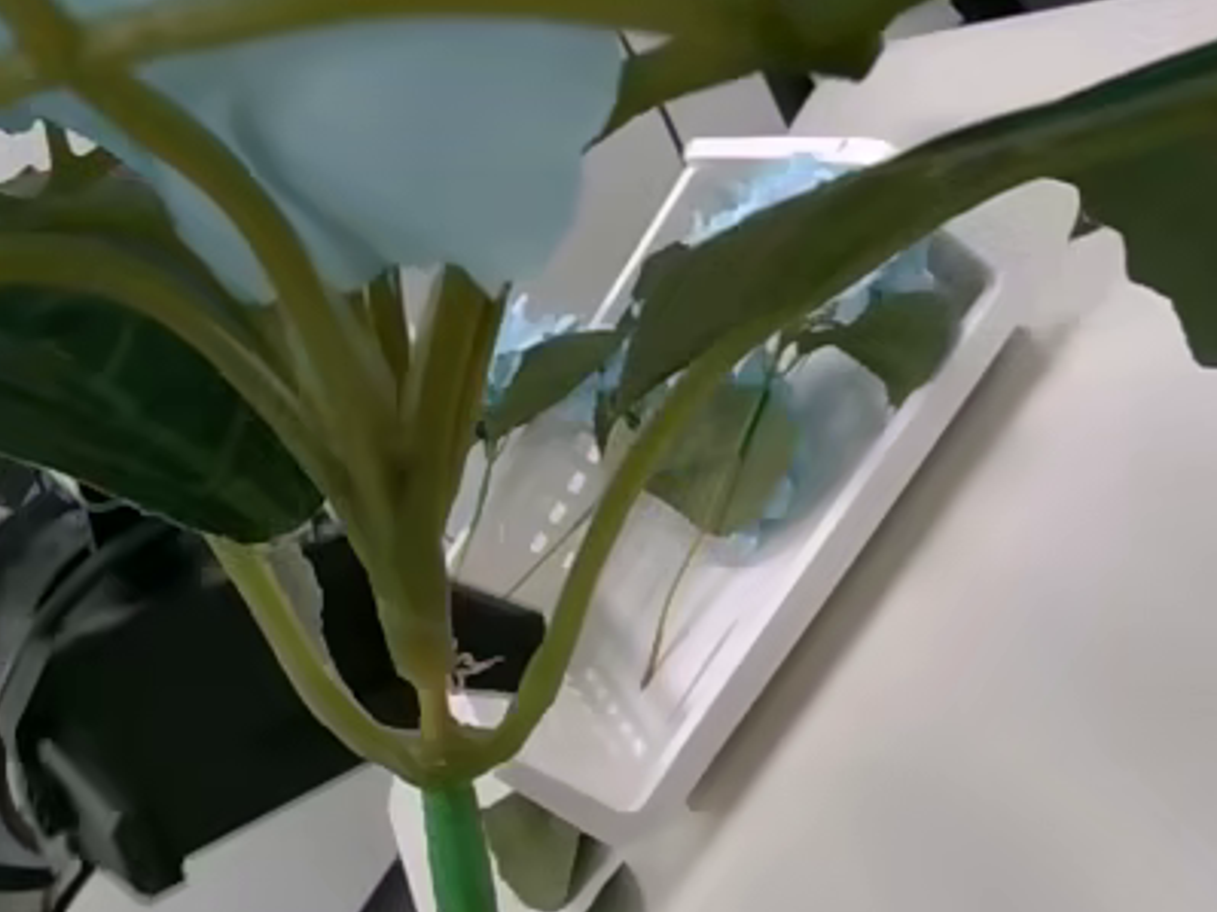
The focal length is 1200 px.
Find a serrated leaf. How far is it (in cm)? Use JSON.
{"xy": [736, 456], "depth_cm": 67.8}
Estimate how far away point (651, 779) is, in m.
0.628
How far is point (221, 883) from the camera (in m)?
2.488
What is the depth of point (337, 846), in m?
2.521
